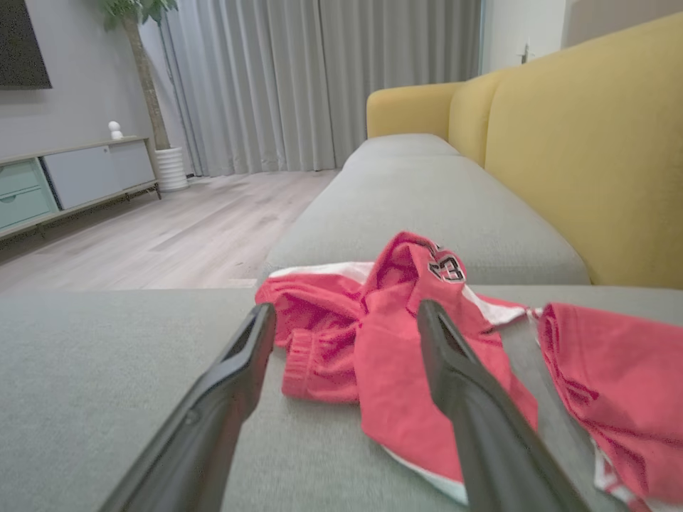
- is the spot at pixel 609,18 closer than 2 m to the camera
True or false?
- True.
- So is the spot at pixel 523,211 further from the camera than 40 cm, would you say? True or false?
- True.
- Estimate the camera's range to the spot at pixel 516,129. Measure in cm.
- Close to 102.8 cm.
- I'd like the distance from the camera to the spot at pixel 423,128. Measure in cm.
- About 258.9 cm.
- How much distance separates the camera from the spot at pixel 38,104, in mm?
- Approximately 2274 mm.
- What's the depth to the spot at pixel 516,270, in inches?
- Maybe 20.7 in.
